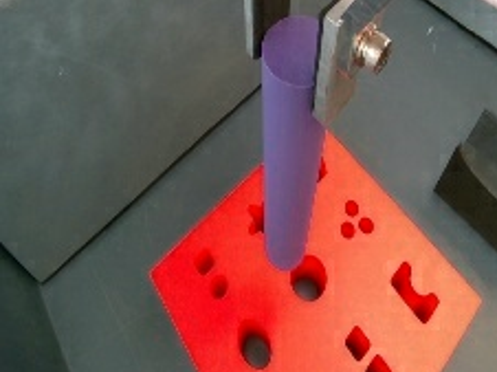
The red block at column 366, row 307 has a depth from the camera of 12.7 inches.
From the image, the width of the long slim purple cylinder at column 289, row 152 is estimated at 1.2 inches.
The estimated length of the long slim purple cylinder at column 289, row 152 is 5.7 inches.
